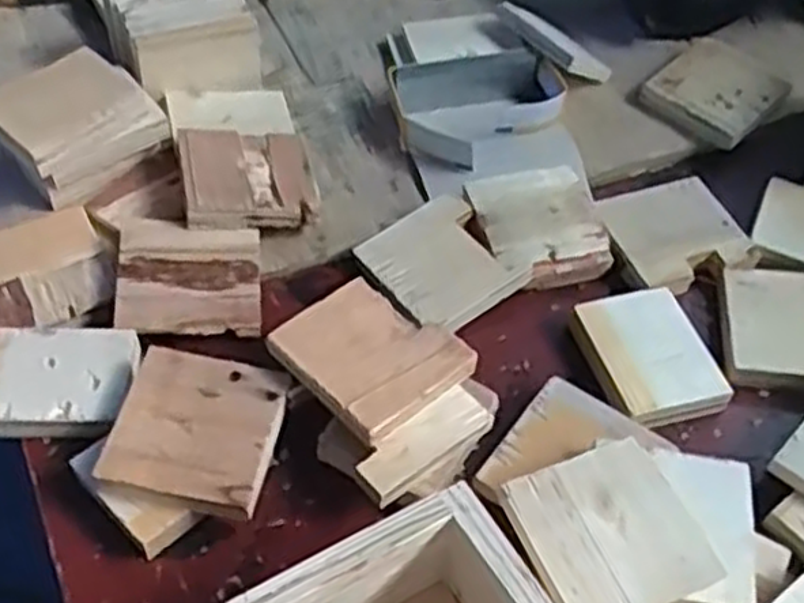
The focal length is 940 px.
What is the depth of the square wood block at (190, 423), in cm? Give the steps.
Edges: (119, 408), (273, 456)
Actual span ≈ 9.0 cm
Span in the image = √((273 − 119)² + (456 − 408)²) = 161 px
Depth = focal length × actual span / span in the image = 940 × 9.0 / 161 = 52.5 cm
